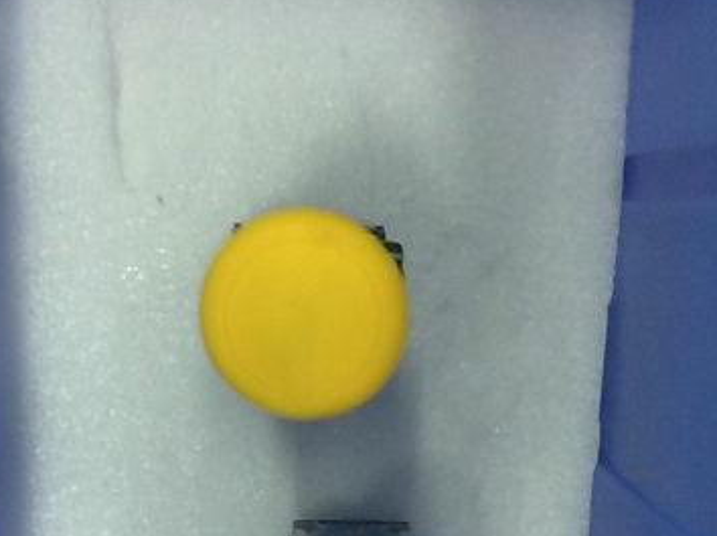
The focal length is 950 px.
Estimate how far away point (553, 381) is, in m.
0.267
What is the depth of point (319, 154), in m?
0.253
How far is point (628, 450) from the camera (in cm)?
25.1
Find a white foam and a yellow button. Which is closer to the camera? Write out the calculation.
White foam: at (175, 85), depth ≈ 24.9 cm
Yellow button: at (304, 294), depth ≈ 17.5 cm
Depths: 17.5 < 24.9
Closer to the camera: yellow button
